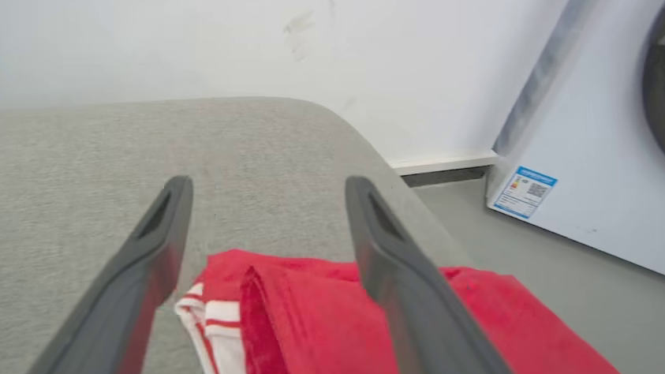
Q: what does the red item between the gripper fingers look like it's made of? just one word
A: fabric
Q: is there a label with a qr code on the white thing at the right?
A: yes, there is
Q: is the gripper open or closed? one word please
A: open
Q: Would the garment at [328, 351] be more than 230 mm from the camera in this shot?
A: Nope
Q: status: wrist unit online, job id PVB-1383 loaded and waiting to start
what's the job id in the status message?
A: PVB-1383
